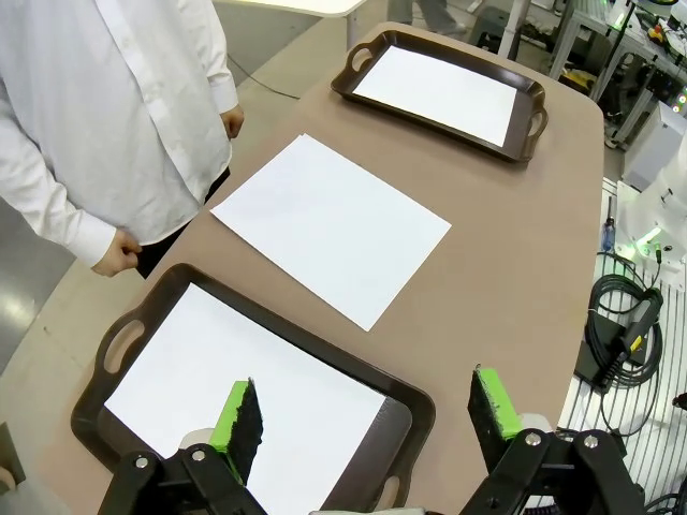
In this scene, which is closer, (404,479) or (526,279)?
(404,479)

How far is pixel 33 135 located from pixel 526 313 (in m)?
0.773

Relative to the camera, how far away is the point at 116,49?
1.401 ft

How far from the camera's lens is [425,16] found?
233.9cm

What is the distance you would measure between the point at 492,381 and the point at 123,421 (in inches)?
18.13

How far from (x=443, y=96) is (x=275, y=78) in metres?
1.527

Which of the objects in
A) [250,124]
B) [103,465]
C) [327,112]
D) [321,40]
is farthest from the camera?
[321,40]

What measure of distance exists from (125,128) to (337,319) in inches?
16.98

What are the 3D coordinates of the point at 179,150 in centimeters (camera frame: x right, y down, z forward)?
(-27.9, -19.1, 60.4)

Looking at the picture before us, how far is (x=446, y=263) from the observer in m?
0.537

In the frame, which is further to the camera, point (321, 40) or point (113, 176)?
point (321, 40)

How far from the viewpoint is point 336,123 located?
66.0cm

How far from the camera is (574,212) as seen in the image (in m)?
0.594

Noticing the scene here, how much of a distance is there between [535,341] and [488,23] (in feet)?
7.806

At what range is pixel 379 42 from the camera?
0.768 metres

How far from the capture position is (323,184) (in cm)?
59.5

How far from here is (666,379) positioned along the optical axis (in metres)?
0.593

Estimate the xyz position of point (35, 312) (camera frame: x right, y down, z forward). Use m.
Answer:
(-1.329, 0.215, 1.294)

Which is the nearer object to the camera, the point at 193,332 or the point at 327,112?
the point at 193,332

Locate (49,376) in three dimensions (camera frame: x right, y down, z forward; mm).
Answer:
(-1165, 449, 1181)

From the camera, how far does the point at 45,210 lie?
1.538ft

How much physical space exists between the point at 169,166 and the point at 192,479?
0.642m

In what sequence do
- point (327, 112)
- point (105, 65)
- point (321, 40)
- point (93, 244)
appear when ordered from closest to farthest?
point (105, 65), point (93, 244), point (327, 112), point (321, 40)
